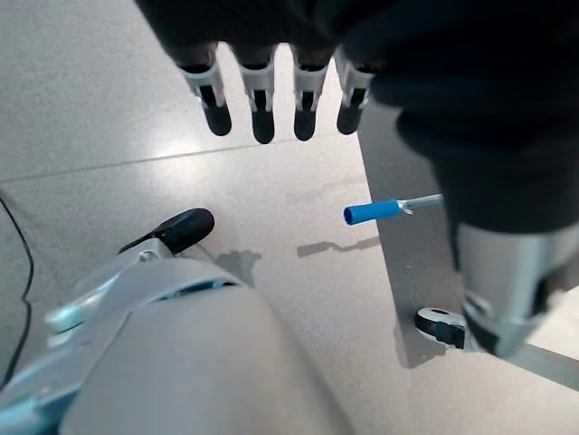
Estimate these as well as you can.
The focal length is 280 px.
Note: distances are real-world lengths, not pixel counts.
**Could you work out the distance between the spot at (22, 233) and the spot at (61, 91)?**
28.2 centimeters

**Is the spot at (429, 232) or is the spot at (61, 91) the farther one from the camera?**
the spot at (429, 232)

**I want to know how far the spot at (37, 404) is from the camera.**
12.8 centimeters

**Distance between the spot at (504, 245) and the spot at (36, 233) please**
70.2 centimeters

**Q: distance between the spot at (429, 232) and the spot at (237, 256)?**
53.3 centimeters

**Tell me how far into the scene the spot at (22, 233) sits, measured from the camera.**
52.2 centimeters

